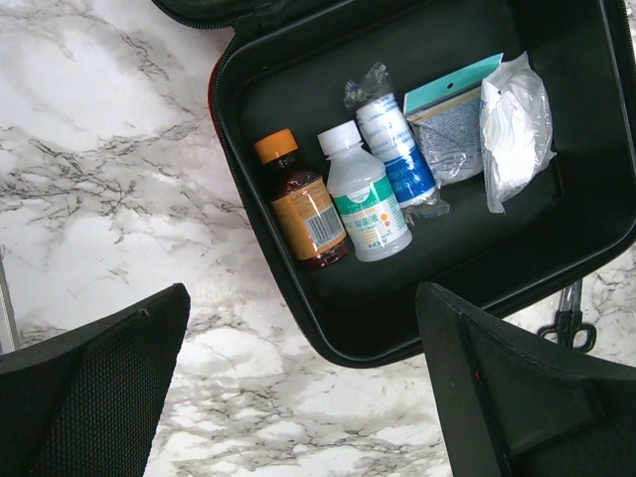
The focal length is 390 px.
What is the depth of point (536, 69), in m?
0.308
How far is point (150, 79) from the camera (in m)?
0.288
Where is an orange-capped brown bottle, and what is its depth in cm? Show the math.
Pixel: (303, 208)
Endpoints: (272, 135), (328, 264)
Apparent size = √((328 − 272)² + (264 − 135)²) = 141 px
Real size ≈ 9.9 cm
Distance from the camera = focal length × real size / apparent size = 390 × 9.9 / 141 = 27.4 cm
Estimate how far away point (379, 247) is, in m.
0.284
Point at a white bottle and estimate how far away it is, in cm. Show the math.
Pixel: (359, 186)
Endpoints: (336, 127), (388, 257)
Apparent size = √((388 − 336)² + (257 − 127)²) = 140 px
Real size ≈ 10.0 cm
Distance from the camera = focal length × real size / apparent size = 390 × 10.0 / 140 = 27.9 cm
